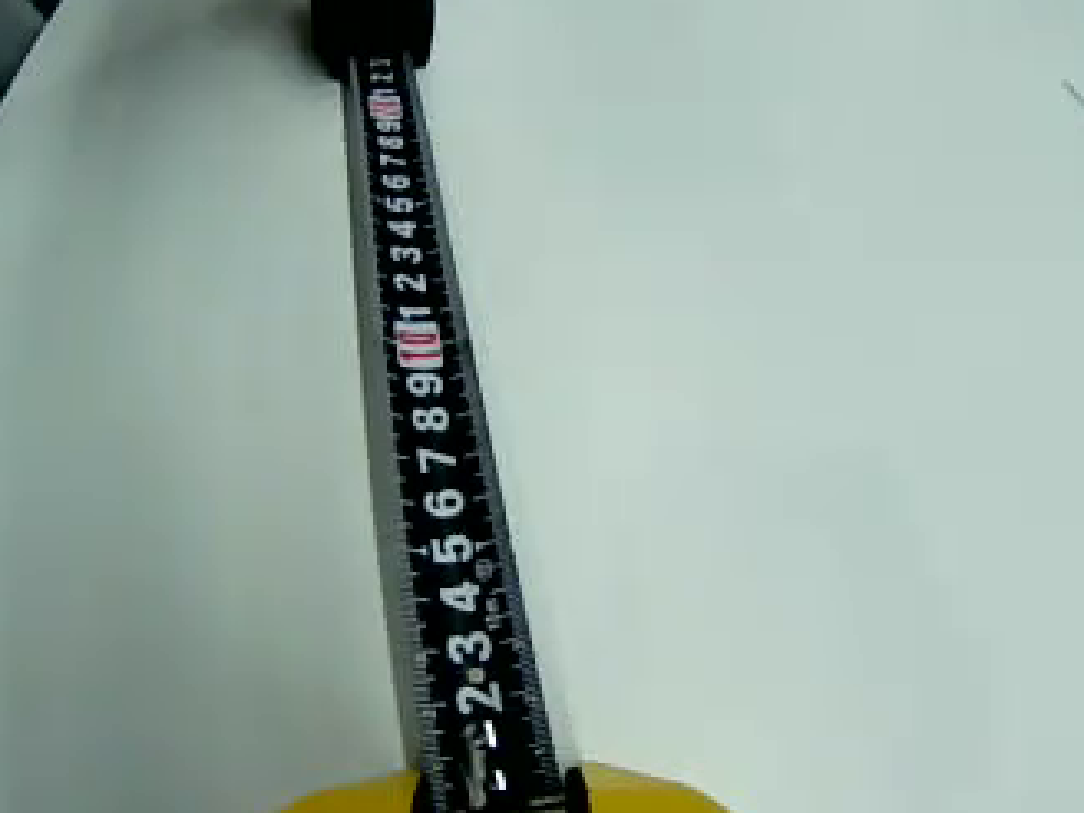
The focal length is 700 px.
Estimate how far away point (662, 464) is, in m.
0.162
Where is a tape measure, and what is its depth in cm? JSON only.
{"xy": [461, 626], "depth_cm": 13.3}
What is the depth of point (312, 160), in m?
0.209
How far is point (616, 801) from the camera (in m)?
0.092
